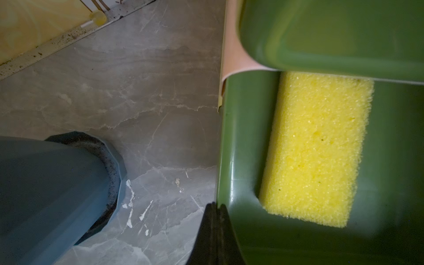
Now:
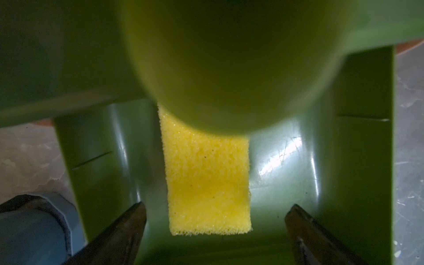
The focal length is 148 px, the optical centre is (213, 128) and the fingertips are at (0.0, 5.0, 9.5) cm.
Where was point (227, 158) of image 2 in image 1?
[340, 146]
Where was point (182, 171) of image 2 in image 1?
[297, 149]
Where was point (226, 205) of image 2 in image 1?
[330, 193]
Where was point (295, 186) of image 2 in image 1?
[377, 195]
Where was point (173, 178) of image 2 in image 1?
[287, 153]
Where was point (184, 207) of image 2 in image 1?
[290, 186]
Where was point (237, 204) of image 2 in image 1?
[340, 195]
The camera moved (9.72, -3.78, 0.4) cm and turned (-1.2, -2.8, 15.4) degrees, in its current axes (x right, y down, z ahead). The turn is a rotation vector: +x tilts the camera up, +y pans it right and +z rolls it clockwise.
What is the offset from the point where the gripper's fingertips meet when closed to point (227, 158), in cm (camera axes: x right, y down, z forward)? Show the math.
In image 1: (340, 146)
Lens distortion: small
Corrected for the turn = (340, 146) rotated by (1.2, 2.8, -15.4) degrees = (353, 107)
Disparity in x = 353 − 227 = 126 px
Pixels from centre = 353 − 213 = 140 px
Depth = (focal length × move right − pixels from centre × move ahead) / disparity = (148 × 9.72 − 140 × 0.4) / 126 = (1438.56 − 56) / 126 = 1382.56 / 126 = 11.0 cm
Right of the camera = (x − centre x) × depth / focal length = (227 − 213) × 11.0 / 148 = 1.0 cm
Down from the camera = (y − centre y) × depth / focal length = (158 − 128) × 11.0 / 148 = 2.2 cm
Offset = (right, down, depth) − fingertips = (1.0, 2.2, 11.0) − (0.0, 5.0, 9.5) = (1.0, -2.8, 1.5) cm
Between the fingers? no
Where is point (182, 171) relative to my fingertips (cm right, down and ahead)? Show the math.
In image 1: (297, 149)
Lens distortion: small
Corrected for the turn = (297, 149) rotated by (1.2, 2.8, -15.4) degrees = (309, 122)
Disparity in x = 309 − 182 = 127 px
Pixels from centre = 309 − 213 = 96 px
Depth = (focal length × move right − pixels from centre × move ahead) / disparity = (148 × 9.72 − 96 × 0.4) / 127 = (1438.56 − 38.4) / 127 = 1400.16 / 127 = 11.0 cm
Right of the camera ≈ -2.3 cm
Down from the camera ≈ 3.0 cm
Offset = (right, down, depth) − fingertips = (-2.3, 3.0, 11.0) − (0.0, 5.0, 9.5) = (-2.3, -2.0, 1.5) cm
Between the fingers? no
